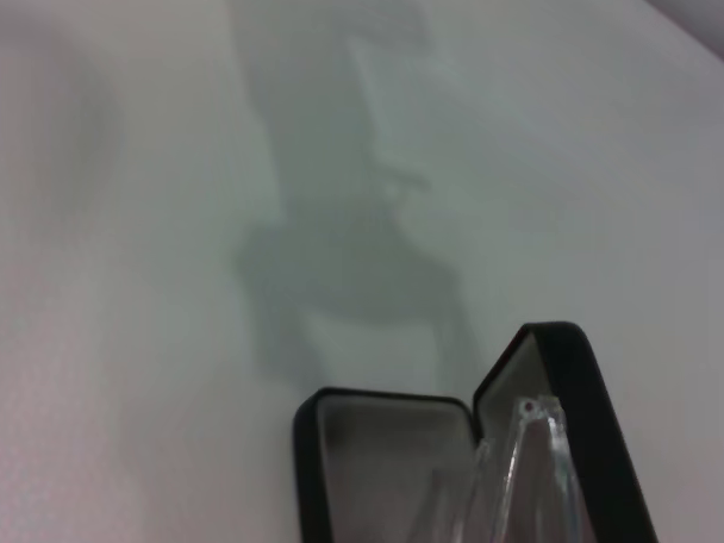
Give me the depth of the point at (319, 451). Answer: about 23.0 centimetres
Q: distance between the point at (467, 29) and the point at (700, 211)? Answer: about 20.8 centimetres
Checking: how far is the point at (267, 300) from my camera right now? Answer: about 25.9 centimetres
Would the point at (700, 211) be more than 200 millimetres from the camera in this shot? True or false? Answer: true
